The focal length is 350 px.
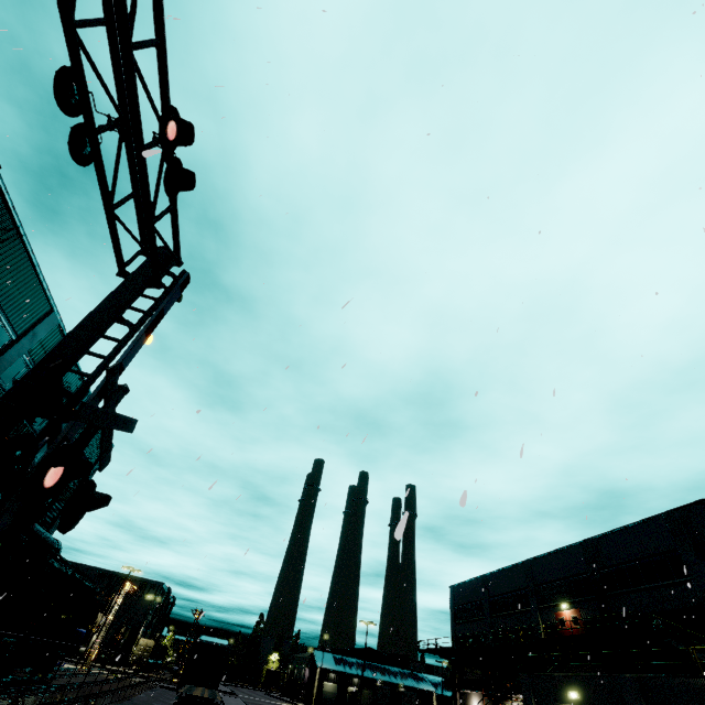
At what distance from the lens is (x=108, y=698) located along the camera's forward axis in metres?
20.7

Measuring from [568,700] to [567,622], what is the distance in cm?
1230

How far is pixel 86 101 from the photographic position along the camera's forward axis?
17.9 feet

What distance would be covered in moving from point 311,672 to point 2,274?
86151mm

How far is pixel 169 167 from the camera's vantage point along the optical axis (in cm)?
614

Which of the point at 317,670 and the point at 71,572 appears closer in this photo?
the point at 71,572

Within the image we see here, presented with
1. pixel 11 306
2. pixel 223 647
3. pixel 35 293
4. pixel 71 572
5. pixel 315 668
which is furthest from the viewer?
pixel 315 668

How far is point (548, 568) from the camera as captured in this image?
111 ft

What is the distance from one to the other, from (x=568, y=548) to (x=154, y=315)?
131 feet

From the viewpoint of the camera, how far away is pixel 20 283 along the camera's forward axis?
56.4 ft

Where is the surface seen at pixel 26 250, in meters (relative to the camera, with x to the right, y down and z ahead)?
(-15.53, -4.86, 16.81)

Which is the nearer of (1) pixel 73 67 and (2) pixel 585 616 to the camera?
(1) pixel 73 67

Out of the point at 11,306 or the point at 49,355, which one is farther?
the point at 11,306

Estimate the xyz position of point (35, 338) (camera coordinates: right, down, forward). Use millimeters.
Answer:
(-17014, -740, 18938)

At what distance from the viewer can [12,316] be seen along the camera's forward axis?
17.4m

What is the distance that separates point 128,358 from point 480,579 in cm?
5012

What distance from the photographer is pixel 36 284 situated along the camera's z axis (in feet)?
59.6

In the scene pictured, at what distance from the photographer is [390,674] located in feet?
232

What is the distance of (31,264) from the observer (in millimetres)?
17422

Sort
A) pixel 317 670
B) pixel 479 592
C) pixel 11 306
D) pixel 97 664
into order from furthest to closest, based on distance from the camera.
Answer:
pixel 317 670, pixel 97 664, pixel 479 592, pixel 11 306

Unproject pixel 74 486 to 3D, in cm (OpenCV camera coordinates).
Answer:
(-2191, 1054, 2777)

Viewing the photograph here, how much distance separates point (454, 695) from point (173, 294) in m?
55.3

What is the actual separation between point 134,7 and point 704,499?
35431 millimetres
